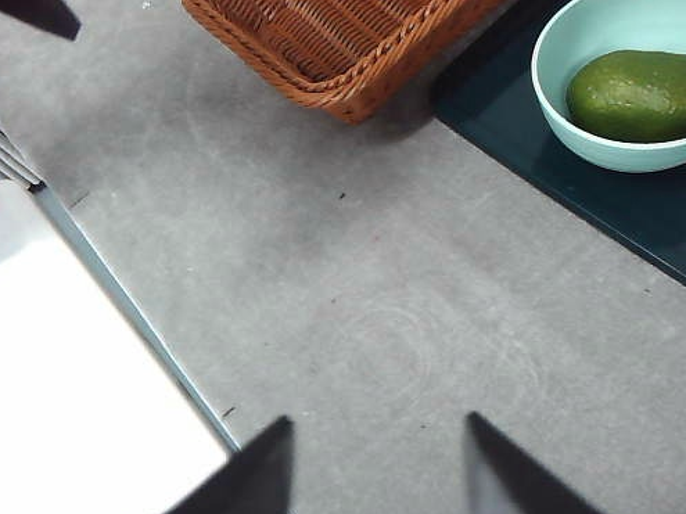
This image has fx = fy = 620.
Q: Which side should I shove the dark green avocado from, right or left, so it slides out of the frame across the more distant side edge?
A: Right
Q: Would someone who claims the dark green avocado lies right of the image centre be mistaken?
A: No
